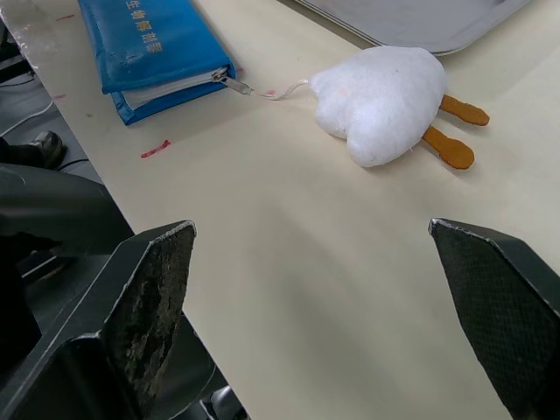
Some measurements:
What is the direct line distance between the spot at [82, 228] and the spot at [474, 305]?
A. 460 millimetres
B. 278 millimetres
A. 460 millimetres
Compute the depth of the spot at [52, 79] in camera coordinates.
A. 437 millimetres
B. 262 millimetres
B. 262 millimetres
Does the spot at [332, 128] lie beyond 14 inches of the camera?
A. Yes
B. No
B. No
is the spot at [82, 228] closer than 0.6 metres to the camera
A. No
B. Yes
B. Yes
